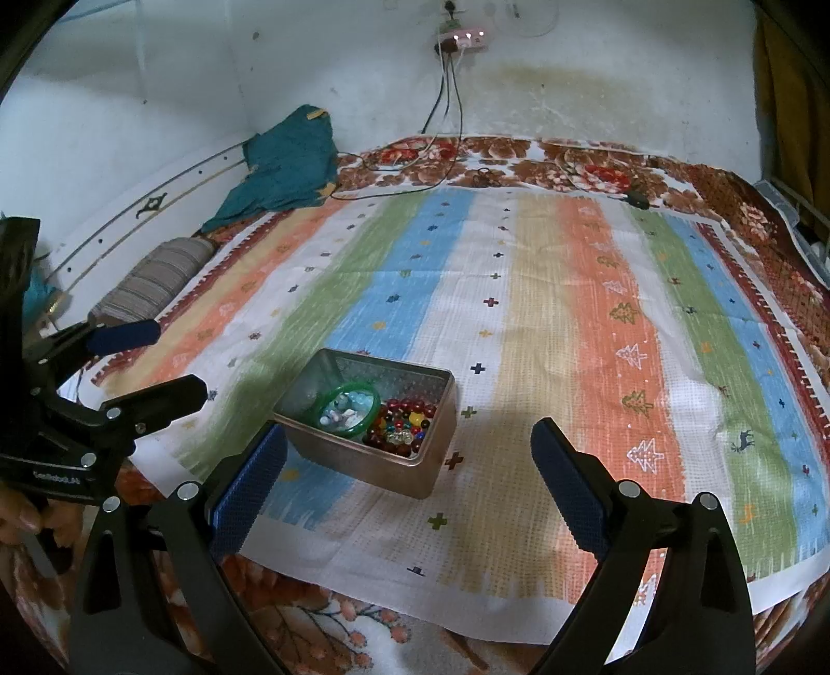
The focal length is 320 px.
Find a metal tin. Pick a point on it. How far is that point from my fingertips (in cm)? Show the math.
Where the fingertips would meet: pixel (416, 427), depth ≈ 12.9 cm
Metal tin: pixel (413, 476), depth ≈ 21.7 cm
Ahead = object depth - fingertip depth = 21.7 - 12.9 = 8.8 cm
Right of the fingertips ≈ -0.2 cm
Down from the fingertips ≈ 6.3 cm
Distance = √(ahead² + right² + down²) = √(8.8² + (-0.2)² + 6.3²) = 10.8 cm
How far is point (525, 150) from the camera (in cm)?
82.4
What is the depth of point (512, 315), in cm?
39.6
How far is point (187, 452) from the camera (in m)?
0.286
